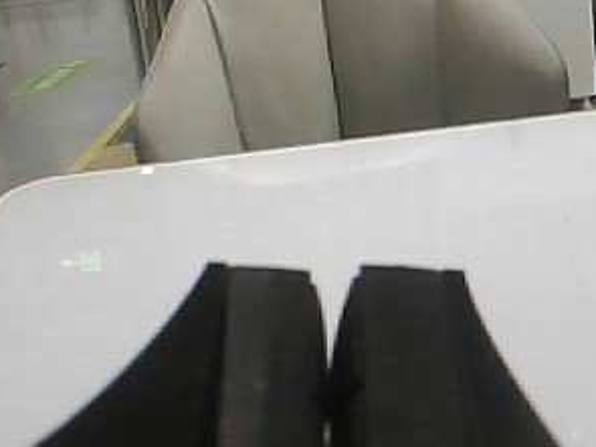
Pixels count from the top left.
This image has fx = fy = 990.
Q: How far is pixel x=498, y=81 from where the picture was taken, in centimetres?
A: Somewhere near 109.8 cm.
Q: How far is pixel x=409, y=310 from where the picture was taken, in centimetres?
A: It's about 10.8 cm away.
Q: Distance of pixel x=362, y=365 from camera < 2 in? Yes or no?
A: no
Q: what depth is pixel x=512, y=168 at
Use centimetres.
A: 78.5 cm from the camera.
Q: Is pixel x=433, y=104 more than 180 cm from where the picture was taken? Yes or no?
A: no
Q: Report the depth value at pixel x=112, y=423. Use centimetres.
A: That's 8.7 cm.
